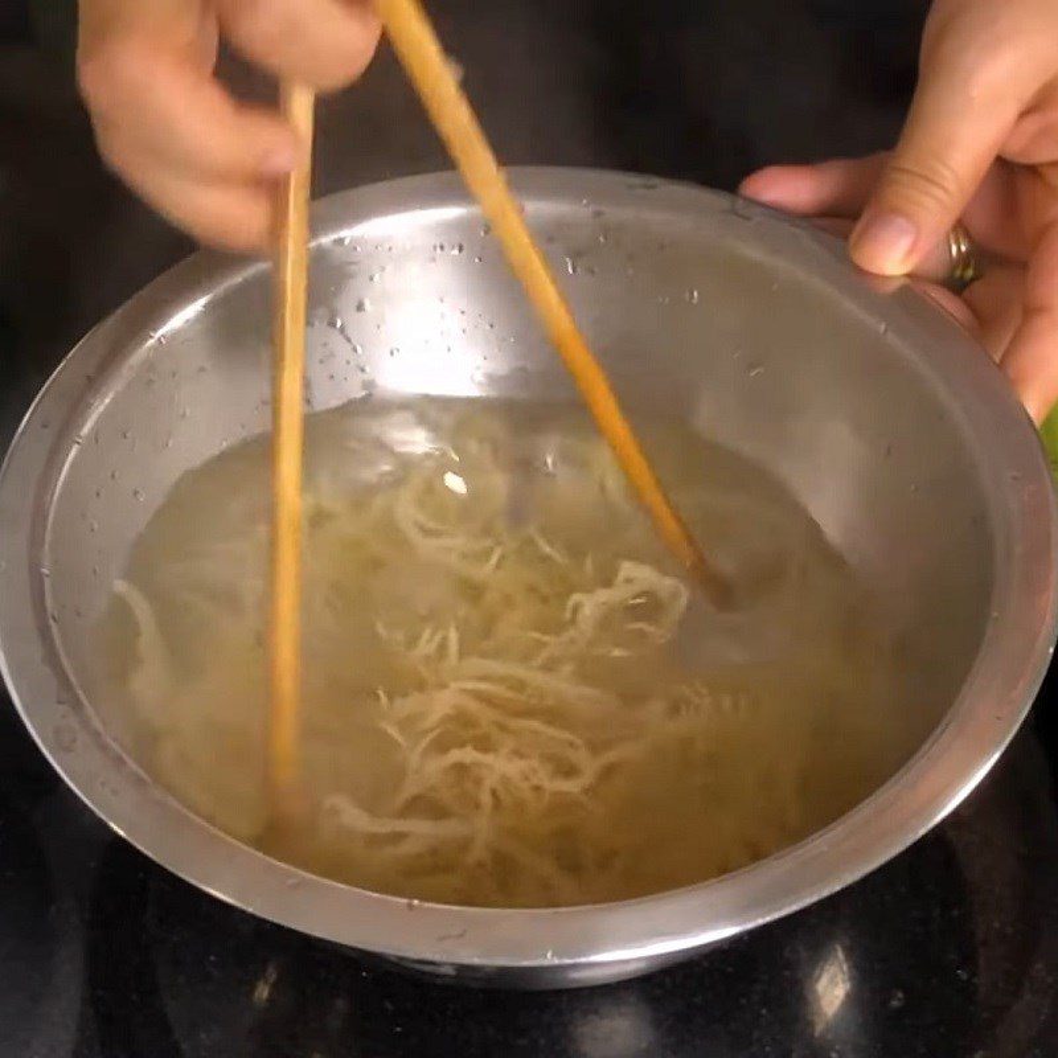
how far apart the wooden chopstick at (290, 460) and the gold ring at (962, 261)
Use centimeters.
22.9 centimeters
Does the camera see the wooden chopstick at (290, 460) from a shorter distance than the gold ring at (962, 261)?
yes
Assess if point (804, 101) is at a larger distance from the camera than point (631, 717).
yes
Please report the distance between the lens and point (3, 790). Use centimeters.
58.2 centimeters
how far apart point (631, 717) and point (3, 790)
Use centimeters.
16.3 centimeters
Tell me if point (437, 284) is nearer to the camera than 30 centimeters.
no
